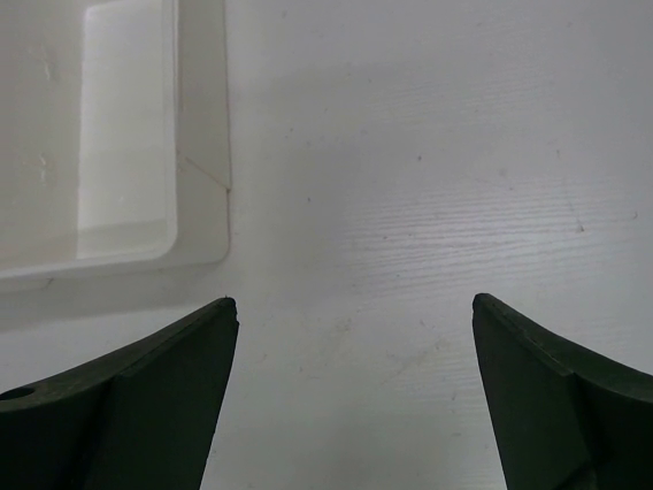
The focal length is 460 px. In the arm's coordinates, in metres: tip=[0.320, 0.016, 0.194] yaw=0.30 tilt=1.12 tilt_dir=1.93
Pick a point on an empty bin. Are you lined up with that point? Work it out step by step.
Empty bin: pixel (115, 117)
Going straight down, the gripper lands at: (393, 333)
Gap right in the picture ≈ -0.221 m
Gap up in the picture ≈ 0.175 m
Picture right, in the arm's axes = (cos(yaw), sin(yaw)) = (cos(0.30), sin(0.30)) = (0.955, 0.296)
Picture up, in the arm's axes = (-sin(yaw), cos(yaw)) = (-0.296, 0.955)
Move = gap right × picture right + gap up × picture up = -0.221 × (0.955, 0.296) + 0.175 × (-0.296, 0.955) = (-0.263, 0.102) m
New position = tip + move = (0.320, 0.016) + (-0.263, 0.102) = (0.057, 0.118) m
Length of the move = √((-0.263)² + 0.102²) = 0.282 m
Lined up (within 0.02 m)? 0.282 ≥ 0.02, so no
